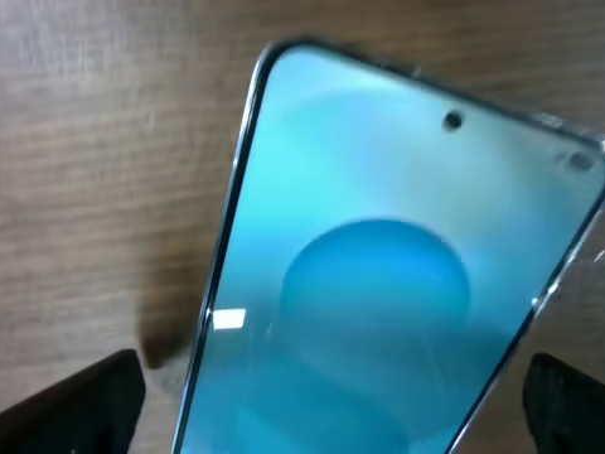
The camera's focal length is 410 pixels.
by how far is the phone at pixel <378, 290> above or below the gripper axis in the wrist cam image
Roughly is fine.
I'd say 0.02 m up.
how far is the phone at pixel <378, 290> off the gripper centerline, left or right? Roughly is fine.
Should be 0.01 m right.
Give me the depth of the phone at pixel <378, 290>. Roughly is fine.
0.09 m from the camera.
